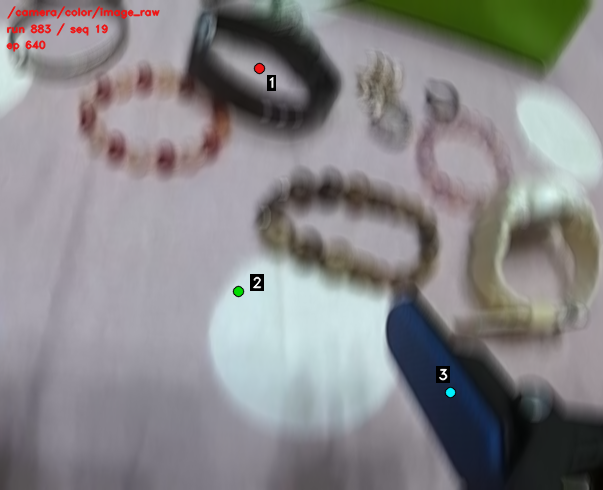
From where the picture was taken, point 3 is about 9.2 centimetres away.
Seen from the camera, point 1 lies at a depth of 21.9 centimetres.
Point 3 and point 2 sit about 9.5 centimetres from each other.
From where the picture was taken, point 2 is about 16.9 centimetres away.
